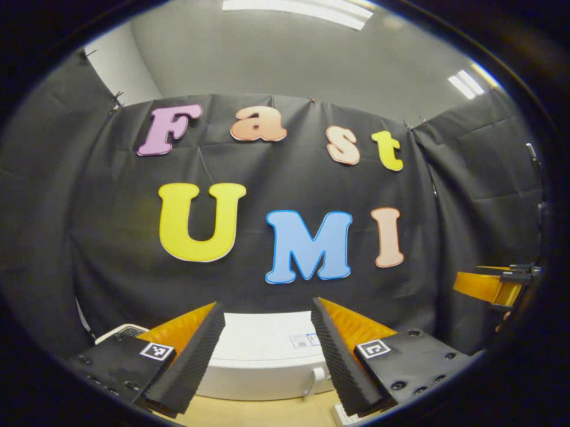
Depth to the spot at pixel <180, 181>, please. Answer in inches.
around 26.2 inches
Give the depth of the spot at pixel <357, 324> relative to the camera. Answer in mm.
around 92 millimeters
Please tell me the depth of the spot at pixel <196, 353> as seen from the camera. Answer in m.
around 0.063 meters
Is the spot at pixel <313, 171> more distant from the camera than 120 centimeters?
no
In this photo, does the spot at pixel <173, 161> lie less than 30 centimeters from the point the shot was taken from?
no
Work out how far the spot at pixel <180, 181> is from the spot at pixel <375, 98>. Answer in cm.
around 241.3 centimeters
